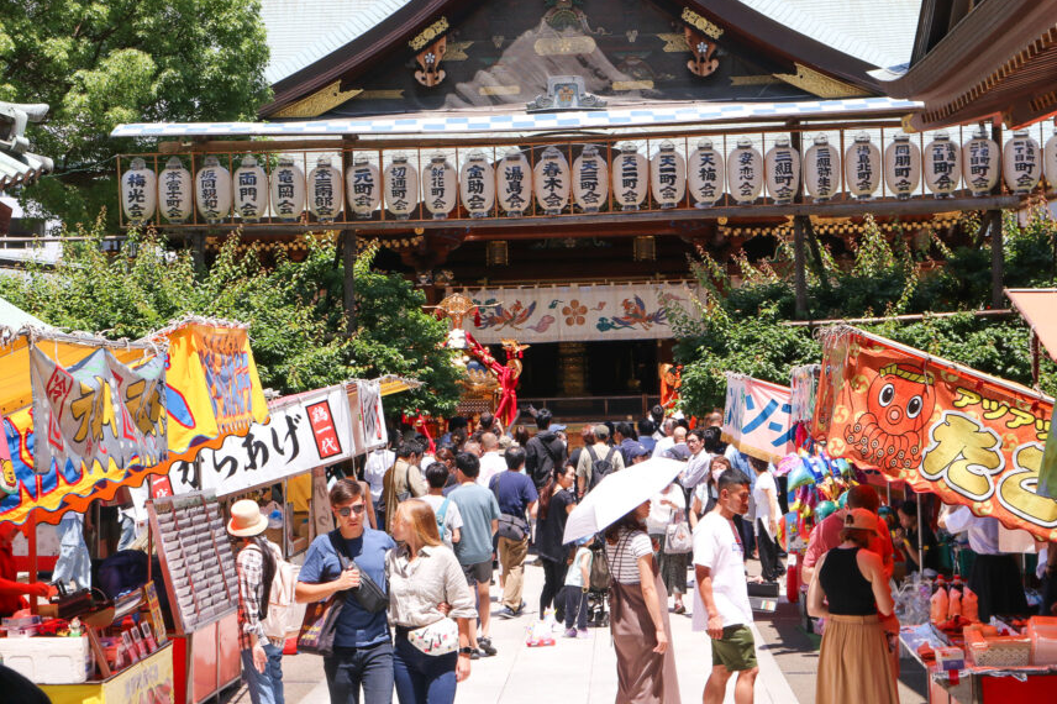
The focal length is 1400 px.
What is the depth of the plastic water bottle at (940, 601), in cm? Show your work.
Edges: (940, 582), (940, 625)
Physical span ~ 24.6 cm
Span in pixels = 625 - 582 = 43 px
Distance = focal length * physical span / span in pixels = 1400 * 24.6 / 43 = 800.9 cm
